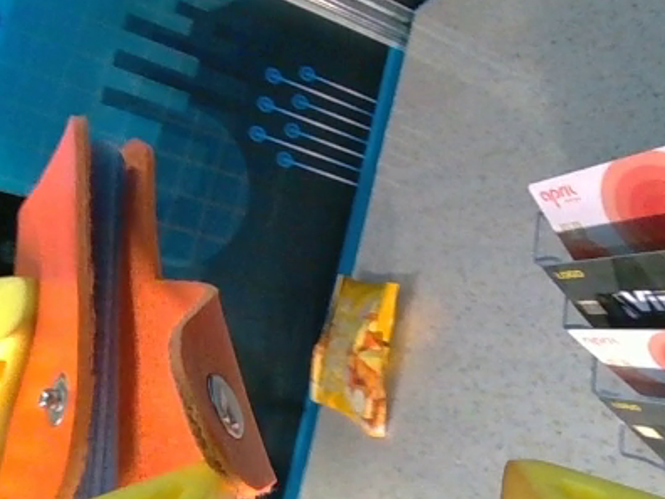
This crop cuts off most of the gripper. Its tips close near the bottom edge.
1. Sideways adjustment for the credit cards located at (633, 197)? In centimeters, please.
That's 10.1 centimeters to the right.
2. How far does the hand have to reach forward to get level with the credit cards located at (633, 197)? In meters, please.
Approximately 0.161 meters.
